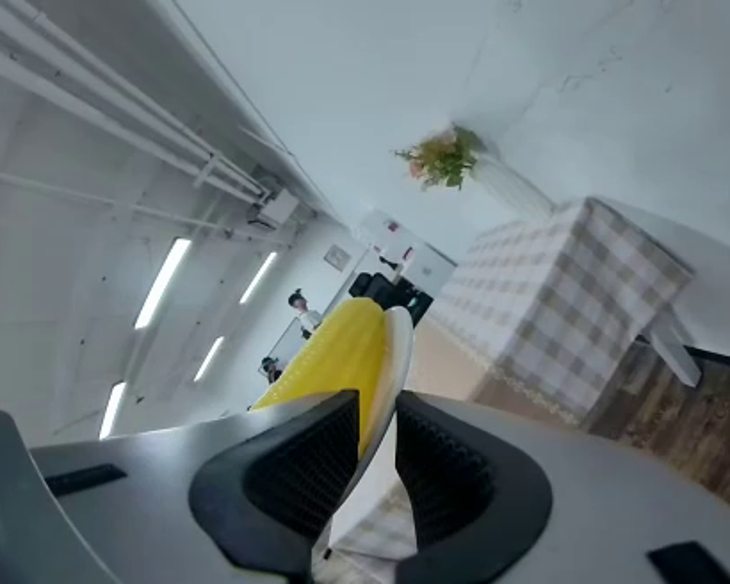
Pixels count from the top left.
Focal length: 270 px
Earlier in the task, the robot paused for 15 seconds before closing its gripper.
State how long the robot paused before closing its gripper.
The robot paused for 15 seconds.
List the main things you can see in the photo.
A yellow corn-like object, a white plate-like object, a checked tablecloth, flowers in a white vase, ceiling lights and people in the background are in view.
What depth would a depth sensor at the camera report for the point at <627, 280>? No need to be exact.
Depth: 0.4 m.
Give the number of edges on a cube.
12 edges
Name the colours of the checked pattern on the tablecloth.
The tablecloth is checked in white and beige-grey.
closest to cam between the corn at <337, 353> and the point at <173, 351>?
The corn at <337, 353>, it seems.
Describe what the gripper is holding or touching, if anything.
The gripper appears to be holding a thin white object with a rounded edge, like a plate, with a yellow ridged object beside it.
